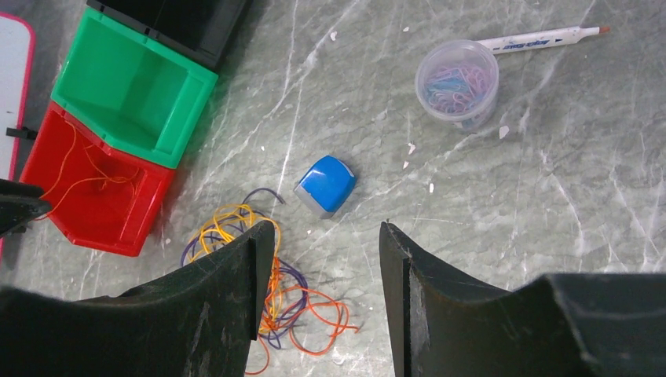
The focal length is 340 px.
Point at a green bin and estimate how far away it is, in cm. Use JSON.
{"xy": [133, 88], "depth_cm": 47.0}
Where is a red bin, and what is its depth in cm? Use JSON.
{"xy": [109, 188], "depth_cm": 47.6}
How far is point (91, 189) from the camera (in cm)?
47.7
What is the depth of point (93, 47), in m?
0.415
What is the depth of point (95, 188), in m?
0.480
